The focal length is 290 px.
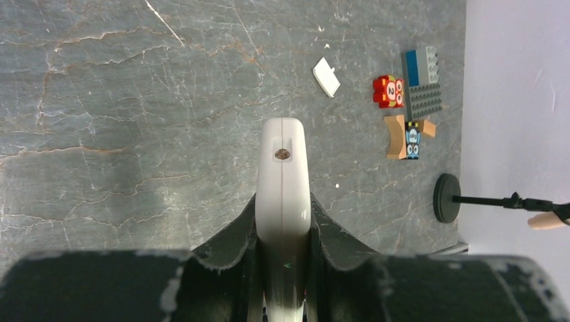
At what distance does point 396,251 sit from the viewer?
543 mm

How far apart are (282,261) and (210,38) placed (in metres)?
0.279

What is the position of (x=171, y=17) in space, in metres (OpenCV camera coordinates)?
(-0.114, -0.139, 0.277)

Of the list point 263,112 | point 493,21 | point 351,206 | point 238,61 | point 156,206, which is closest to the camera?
point 156,206

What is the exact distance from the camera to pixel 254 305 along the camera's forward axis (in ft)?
0.263

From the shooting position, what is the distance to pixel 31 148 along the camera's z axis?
21.5 cm

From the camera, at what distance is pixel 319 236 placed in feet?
0.294

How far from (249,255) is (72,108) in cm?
23.6

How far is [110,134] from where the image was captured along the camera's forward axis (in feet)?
0.812

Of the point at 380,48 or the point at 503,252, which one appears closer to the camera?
the point at 380,48

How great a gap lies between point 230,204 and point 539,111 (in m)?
0.749

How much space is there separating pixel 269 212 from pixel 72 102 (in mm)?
232

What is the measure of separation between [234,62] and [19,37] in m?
0.176

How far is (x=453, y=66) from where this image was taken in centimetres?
69.1

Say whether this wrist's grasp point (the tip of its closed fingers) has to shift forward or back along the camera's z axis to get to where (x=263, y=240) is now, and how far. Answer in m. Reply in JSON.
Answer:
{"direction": "back", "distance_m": 0.061}

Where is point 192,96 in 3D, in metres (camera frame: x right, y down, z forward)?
(-0.098, -0.066, 0.292)

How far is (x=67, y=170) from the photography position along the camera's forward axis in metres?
0.229

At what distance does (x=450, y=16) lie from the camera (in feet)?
2.212

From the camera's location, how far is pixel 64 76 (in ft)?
0.744

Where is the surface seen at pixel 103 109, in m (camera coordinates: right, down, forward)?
(-0.158, -0.044, 0.244)

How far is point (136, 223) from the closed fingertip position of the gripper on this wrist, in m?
0.182

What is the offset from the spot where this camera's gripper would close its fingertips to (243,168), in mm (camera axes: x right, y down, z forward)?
(-50, -11, 183)

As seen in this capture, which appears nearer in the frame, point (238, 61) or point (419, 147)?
point (238, 61)

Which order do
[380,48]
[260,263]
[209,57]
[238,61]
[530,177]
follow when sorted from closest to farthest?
1. [260,263]
2. [209,57]
3. [238,61]
4. [380,48]
5. [530,177]

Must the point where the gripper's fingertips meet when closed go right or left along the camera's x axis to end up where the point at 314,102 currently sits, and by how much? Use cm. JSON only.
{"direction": "right", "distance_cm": 3.7}

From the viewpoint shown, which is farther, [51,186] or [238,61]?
[238,61]

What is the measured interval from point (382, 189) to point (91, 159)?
1.401 feet
